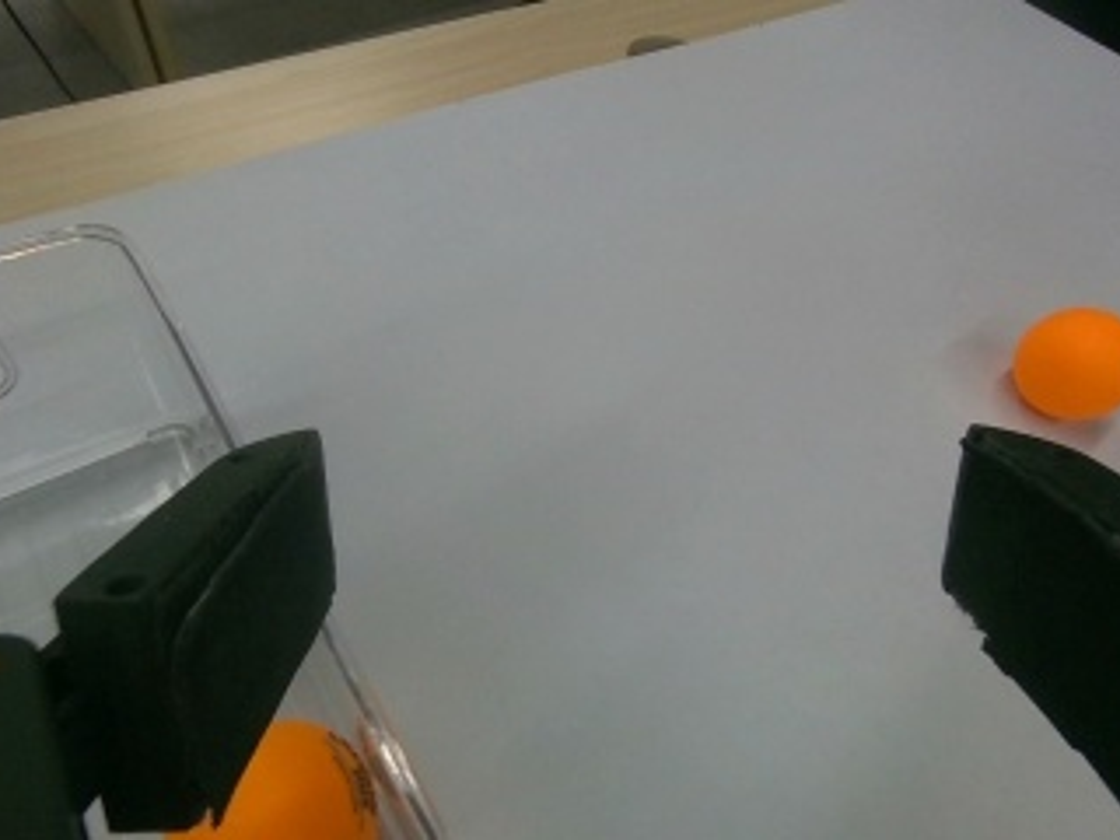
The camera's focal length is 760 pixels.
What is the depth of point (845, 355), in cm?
28.8
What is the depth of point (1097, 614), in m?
0.070
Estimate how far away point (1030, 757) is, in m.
0.206
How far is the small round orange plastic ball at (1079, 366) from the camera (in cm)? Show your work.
Physical span ≈ 3.8 cm
Edge pixels: (1079, 309), (1079, 418)
Span in pixels = 418 - 309 = 109 px
Depth = focal length × physical span / span in pixels = 760 × 3.8 / 109 = 26.5 cm
